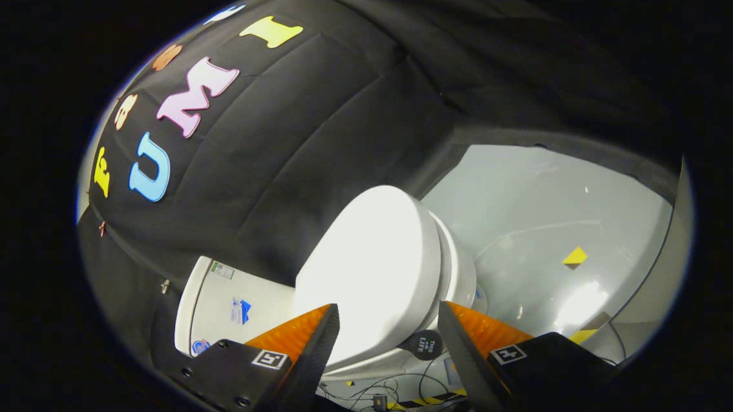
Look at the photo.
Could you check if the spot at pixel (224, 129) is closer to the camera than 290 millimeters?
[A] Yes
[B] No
B
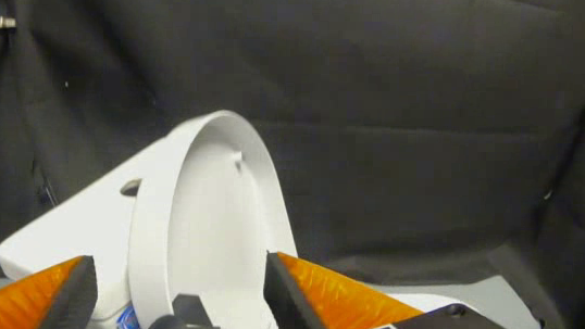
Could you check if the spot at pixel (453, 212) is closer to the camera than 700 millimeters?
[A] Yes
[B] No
B
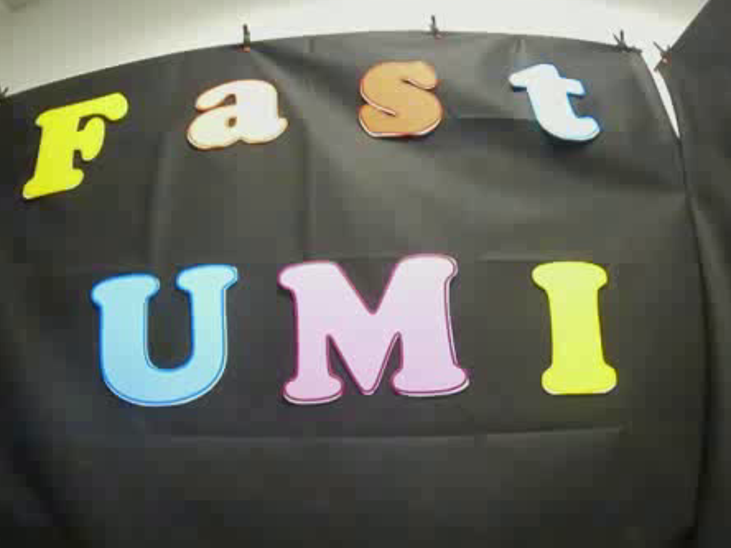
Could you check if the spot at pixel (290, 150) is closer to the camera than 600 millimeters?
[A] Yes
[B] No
B
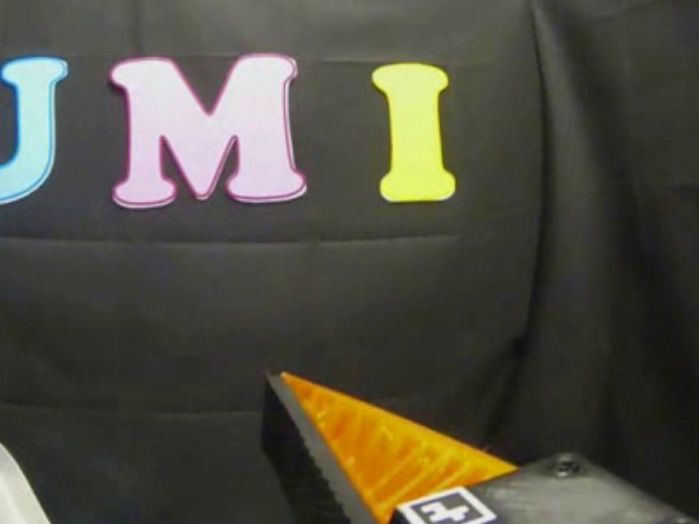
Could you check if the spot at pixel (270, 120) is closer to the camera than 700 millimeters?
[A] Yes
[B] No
B
